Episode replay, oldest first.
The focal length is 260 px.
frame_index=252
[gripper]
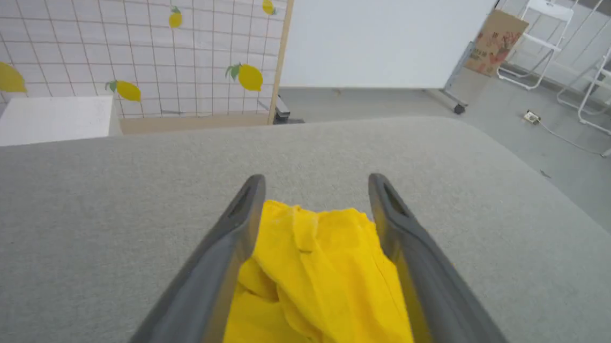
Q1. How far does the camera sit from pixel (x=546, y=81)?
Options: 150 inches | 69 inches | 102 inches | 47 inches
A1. 102 inches

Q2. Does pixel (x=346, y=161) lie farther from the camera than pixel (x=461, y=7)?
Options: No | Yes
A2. No

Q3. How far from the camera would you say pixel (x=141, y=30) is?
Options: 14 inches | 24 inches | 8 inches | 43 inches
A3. 24 inches

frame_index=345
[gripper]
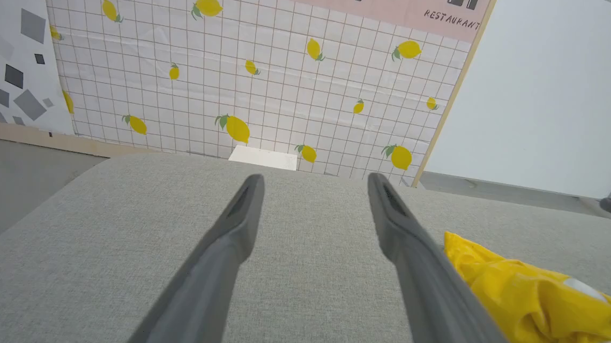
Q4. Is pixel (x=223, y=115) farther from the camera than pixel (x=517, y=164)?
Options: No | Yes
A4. No

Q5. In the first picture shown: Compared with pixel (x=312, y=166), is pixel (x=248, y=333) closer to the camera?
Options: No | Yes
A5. Yes

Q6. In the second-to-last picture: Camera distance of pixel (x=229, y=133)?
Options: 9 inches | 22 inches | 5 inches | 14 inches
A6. 14 inches

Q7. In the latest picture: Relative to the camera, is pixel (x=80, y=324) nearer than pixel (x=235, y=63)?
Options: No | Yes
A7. Yes

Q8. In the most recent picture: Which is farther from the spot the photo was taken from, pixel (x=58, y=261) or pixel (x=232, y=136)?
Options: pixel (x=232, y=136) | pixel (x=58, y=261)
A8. pixel (x=232, y=136)

